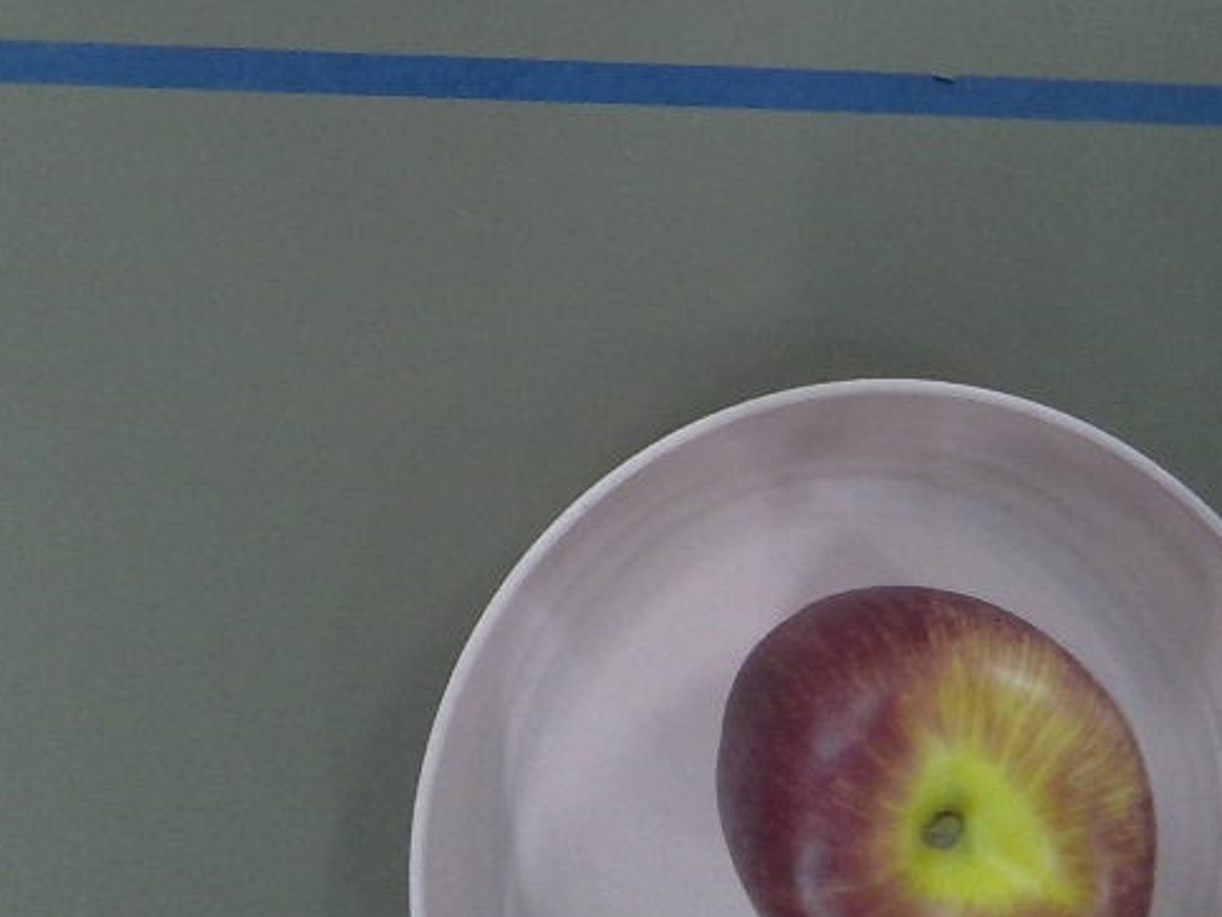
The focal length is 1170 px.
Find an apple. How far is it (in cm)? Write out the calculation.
Pixel: (932, 784)
Edges: (718, 767), (1144, 767)
Span in pixels = 1144 - 718 = 426 px
Real span ≈ 7.7 cm
Depth = focal length × real span / span in pixels = 1170 × 7.7 / 426 = 21.1 cm
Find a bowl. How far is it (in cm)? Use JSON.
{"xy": [566, 834], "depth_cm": 26.1}
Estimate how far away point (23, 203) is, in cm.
26.9
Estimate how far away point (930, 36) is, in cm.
28.1
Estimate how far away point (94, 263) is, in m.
0.269
